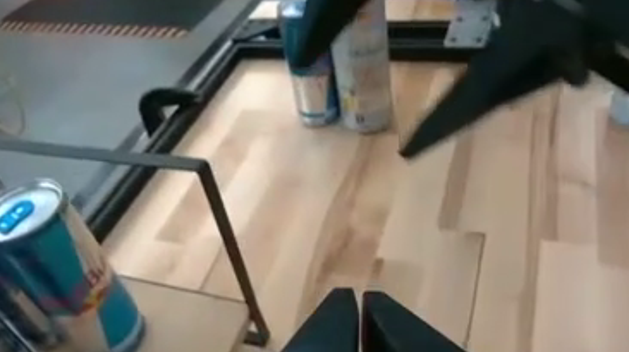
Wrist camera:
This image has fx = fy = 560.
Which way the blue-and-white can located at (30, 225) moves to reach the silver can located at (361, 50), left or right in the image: right.
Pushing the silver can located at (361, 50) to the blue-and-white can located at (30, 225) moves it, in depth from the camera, closer
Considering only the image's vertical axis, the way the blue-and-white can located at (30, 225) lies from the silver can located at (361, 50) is down.
